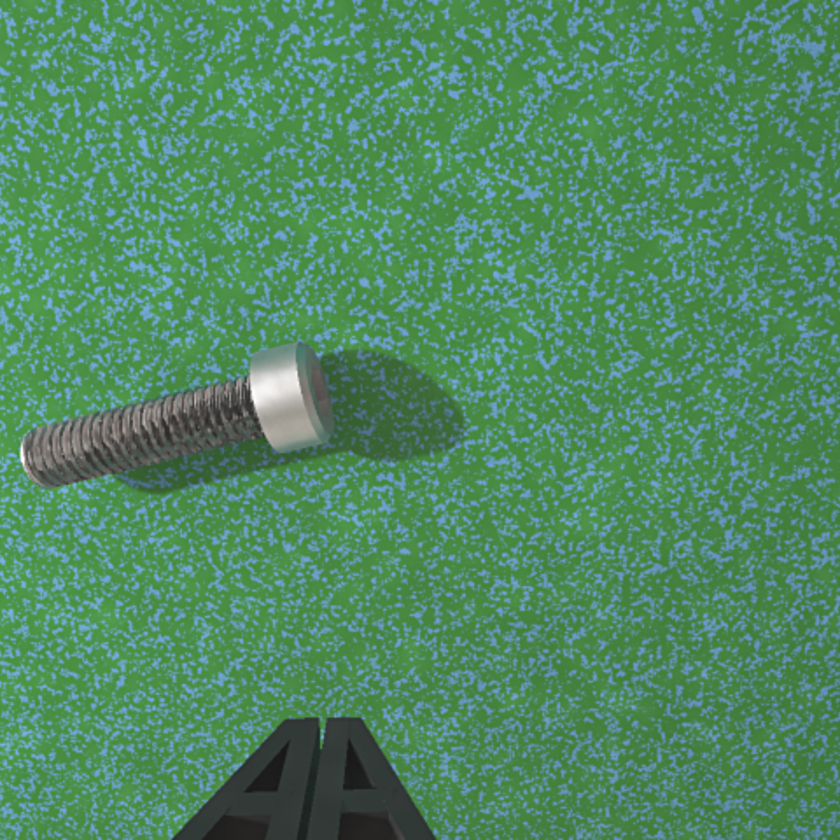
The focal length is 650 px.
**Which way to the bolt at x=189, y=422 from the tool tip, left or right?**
left

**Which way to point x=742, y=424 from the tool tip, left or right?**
right

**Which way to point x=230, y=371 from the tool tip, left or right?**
left

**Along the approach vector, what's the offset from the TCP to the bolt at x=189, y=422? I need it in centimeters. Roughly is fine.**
about 10 centimeters

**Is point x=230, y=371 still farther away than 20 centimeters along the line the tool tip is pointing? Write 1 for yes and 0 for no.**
0

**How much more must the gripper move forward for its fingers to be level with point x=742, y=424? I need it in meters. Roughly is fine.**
about 0.12 meters

